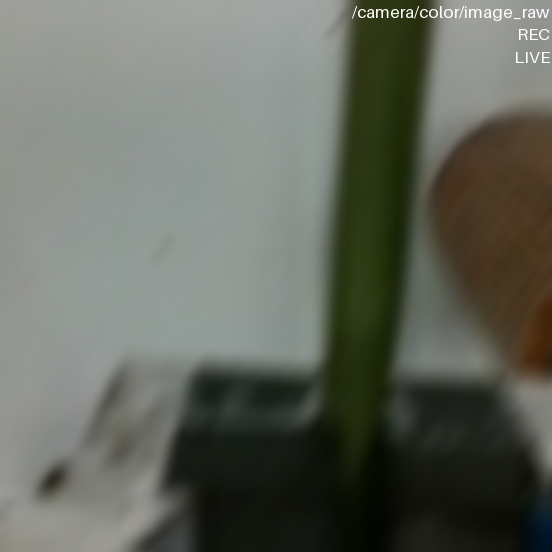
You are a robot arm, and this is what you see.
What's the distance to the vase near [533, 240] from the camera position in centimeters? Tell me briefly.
From the viewpoint of this photo, the vase near [533, 240] is 24.5 centimeters away.
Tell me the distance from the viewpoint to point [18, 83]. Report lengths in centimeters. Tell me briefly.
Point [18, 83] is at a depth of 34.7 centimeters.
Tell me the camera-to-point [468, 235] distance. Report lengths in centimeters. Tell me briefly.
Point [468, 235] lies at roughly 29.7 centimeters from the camera.
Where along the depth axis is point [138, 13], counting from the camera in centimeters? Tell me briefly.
In this image, the depth of point [138, 13] is roughly 33.7 centimeters.
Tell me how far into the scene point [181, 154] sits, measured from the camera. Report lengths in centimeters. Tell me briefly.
From the lens, point [181, 154] is about 35.7 centimeters away.
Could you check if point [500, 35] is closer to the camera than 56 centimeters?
Yes.
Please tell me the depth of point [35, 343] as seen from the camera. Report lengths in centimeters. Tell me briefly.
From where the picture was taken, point [35, 343] is about 39.0 centimeters away.
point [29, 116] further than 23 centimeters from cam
Yes.
